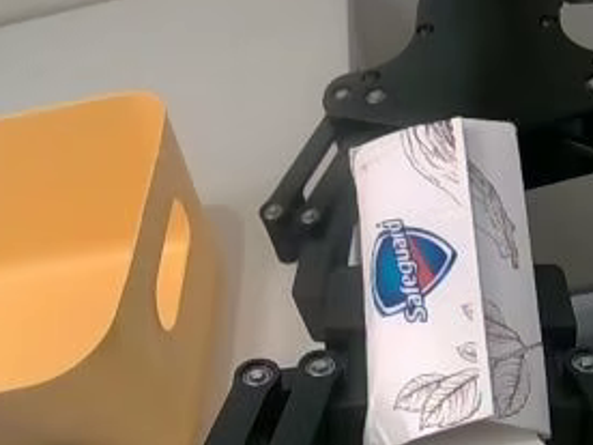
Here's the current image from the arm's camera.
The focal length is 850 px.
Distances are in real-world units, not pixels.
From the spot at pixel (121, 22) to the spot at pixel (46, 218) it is 357 mm.
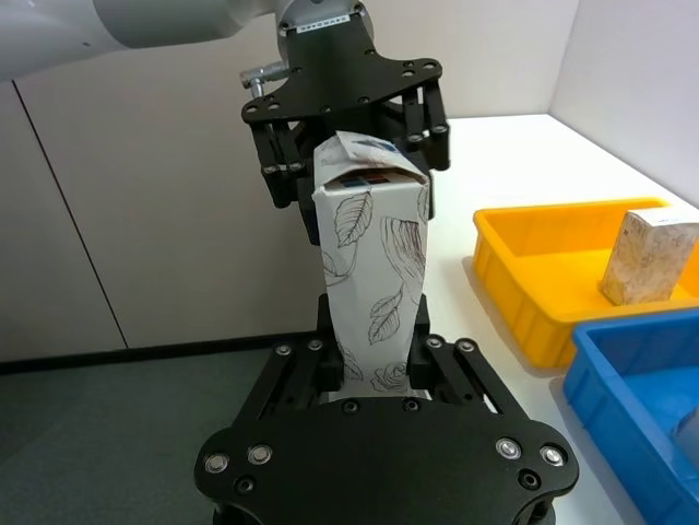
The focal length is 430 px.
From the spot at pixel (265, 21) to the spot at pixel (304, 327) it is 735 mm.
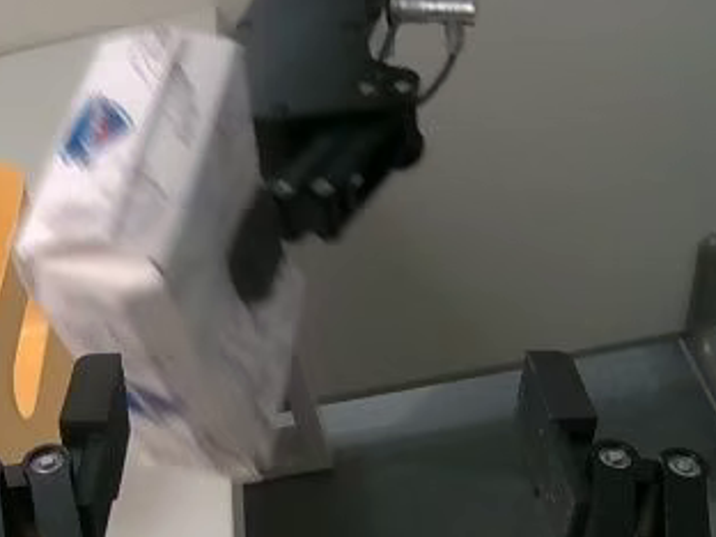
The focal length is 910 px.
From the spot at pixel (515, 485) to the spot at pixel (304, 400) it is 356 mm.
